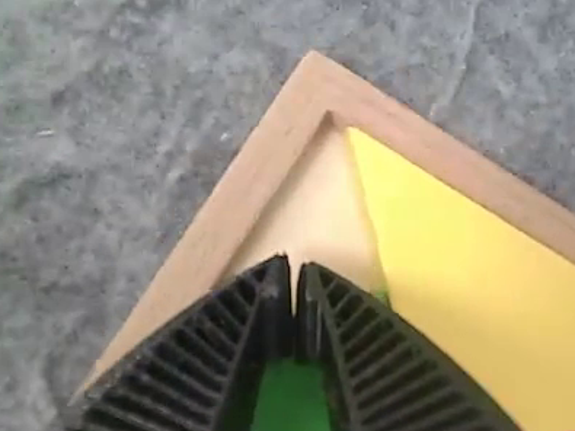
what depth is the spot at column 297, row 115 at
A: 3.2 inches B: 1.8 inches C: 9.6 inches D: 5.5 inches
D
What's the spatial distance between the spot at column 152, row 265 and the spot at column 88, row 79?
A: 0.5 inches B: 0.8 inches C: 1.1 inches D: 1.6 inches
D
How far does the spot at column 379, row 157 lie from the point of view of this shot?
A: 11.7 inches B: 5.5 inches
B
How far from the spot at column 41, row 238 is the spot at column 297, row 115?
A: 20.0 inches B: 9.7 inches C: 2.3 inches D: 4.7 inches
C
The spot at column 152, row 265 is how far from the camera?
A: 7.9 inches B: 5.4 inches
B
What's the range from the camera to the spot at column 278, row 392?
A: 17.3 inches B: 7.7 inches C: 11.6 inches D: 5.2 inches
D
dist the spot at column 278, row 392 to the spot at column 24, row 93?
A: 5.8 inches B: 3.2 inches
B
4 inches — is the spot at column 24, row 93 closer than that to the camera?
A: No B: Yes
A
